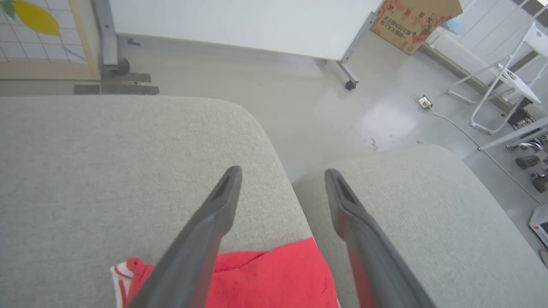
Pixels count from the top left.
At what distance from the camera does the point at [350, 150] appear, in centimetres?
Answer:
The range from the camera to the point at [350, 150] is 97.9 cm.
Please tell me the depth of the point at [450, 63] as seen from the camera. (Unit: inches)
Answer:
Relative to the camera, the point at [450, 63] sits at a depth of 88.5 in.
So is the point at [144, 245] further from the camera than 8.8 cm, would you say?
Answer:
Yes
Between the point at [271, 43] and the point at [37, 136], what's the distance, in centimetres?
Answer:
The distance from the point at [271, 43] to the point at [37, 136] is 99.6 cm.
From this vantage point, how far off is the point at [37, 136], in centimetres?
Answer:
In camera coordinates, the point at [37, 136] has a depth of 23.9 cm.
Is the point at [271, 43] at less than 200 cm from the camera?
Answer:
Yes
